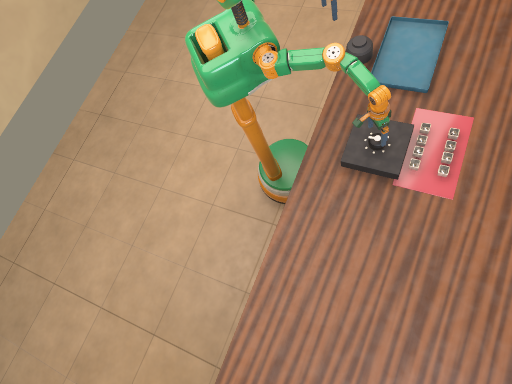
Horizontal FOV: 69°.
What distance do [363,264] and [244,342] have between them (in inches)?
19.89

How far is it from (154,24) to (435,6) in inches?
101.80

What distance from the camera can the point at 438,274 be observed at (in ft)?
4.068

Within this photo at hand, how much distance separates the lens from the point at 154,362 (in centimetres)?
223.6

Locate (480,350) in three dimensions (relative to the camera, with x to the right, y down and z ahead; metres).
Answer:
(0.683, 0.482, 1.130)

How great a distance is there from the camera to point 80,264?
104.00 inches

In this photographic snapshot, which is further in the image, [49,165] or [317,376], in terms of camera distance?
[49,165]

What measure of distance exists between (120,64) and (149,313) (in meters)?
2.222

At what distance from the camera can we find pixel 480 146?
4.479 feet

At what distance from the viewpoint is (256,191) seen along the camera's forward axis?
249.5cm

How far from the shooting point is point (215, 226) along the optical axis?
8.122ft

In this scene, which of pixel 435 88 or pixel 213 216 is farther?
pixel 213 216

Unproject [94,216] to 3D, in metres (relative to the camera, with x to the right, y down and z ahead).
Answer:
(-1.205, 0.183, 2.771)

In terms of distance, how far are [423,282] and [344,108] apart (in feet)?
2.495

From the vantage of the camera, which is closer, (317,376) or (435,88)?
(317,376)

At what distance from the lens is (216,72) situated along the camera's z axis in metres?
1.310

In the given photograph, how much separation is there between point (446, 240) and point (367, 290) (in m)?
0.320

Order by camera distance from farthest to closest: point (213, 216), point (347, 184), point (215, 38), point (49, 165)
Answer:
point (49, 165), point (213, 216), point (347, 184), point (215, 38)

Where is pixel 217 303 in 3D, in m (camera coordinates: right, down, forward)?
(-0.236, 0.682, 2.273)

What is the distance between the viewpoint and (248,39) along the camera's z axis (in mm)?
1297

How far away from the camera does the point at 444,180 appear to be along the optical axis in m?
1.349

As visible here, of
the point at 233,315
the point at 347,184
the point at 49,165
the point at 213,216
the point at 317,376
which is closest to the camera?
the point at 317,376

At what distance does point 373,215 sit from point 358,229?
0.077 m
